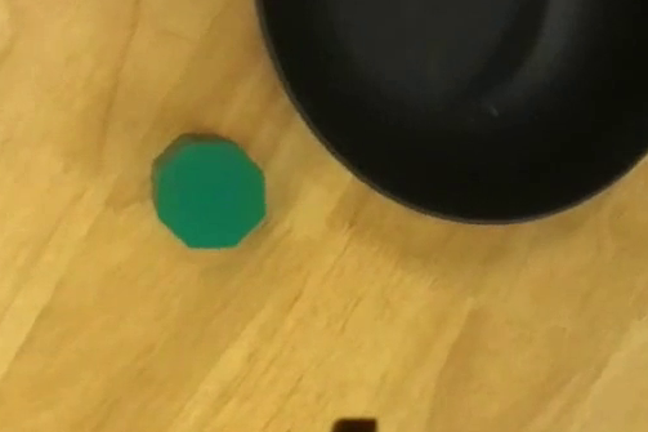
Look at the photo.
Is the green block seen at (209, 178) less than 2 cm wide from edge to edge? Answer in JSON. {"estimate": false}
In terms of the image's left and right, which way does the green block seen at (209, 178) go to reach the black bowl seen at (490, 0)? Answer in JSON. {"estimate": "right"}
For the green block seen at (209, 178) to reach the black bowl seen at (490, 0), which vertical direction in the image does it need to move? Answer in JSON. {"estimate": "up"}
